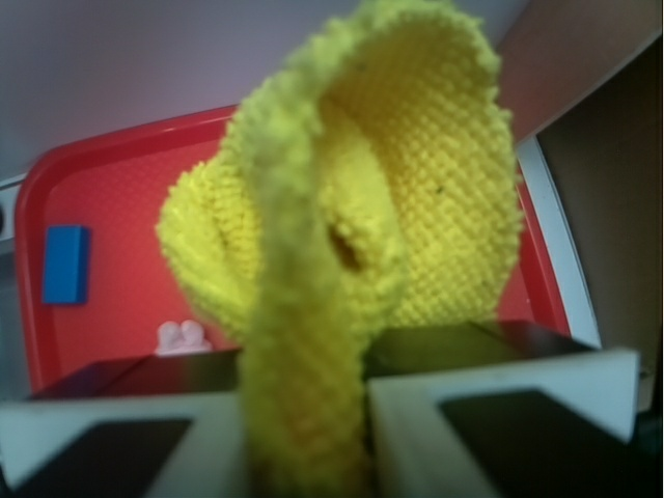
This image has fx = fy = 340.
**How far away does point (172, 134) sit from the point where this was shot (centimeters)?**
about 26.2 centimeters

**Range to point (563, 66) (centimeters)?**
about 22.2 centimeters

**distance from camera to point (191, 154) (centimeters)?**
about 27.3 centimeters

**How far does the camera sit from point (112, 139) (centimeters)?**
about 25.9 centimeters

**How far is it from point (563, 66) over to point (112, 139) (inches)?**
about 13.3 inches

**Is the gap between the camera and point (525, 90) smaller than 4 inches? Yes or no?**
no

